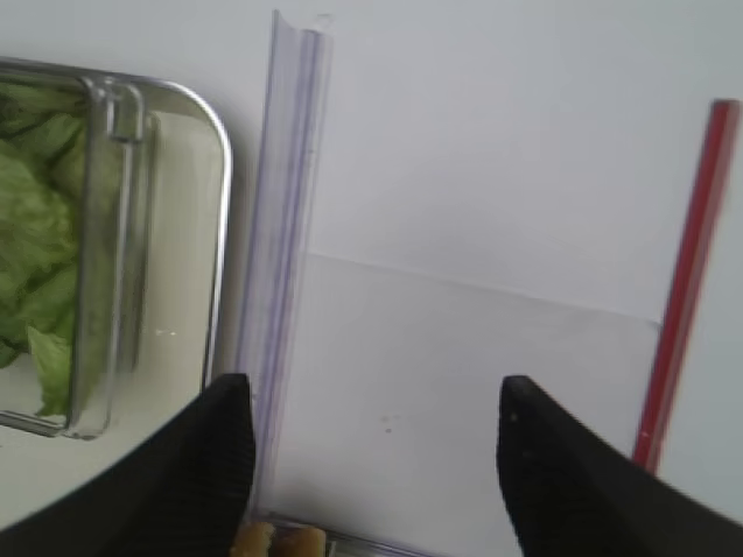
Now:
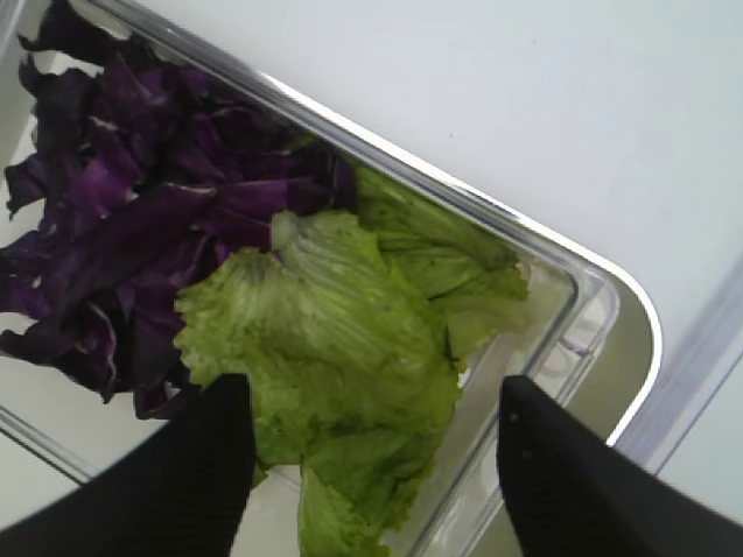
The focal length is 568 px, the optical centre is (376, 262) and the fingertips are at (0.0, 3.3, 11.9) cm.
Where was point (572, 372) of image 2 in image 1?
[128, 167]
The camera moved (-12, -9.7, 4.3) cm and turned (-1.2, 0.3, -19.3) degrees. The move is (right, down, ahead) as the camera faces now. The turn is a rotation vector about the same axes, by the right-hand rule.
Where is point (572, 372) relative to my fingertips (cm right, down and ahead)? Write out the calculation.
In image 1: (128, 167)
Lens distortion: small
Without the rotation = (128, 167) rotated by (1.2, -0.3, 19.3) degrees = (171, 77)
Parallax in x = 171 − 572 = -401 px
Pixels from centre = 171 − 376 = -205 px
Depth = (focal length × move right − pixels from centre × move ahead) ÷ parallax = (568 × (-12) − (-205) × 4.3) ÷ (-401) = (-6816 − (-881.5)) ÷ (-401) = -5934.5 ÷ (-401) = 14.8 cm
Right of the camera = (x − centre x) × depth ÷ focal length = (572 − 376) × 14.8 ÷ 568 = 5.1 cm
Down from the camera = (y − centre y) × depth ÷ focal length = (372 − 262) × 14.8 ÷ 568 = 2.9 cm
From the fingertips = (right, down, depth) − fingertips = (5.1, 2.9, 14.8) − (0.0, 3.3, 11.9) = (5.1, -0.4, 2.9) cm
Between the fingers? no
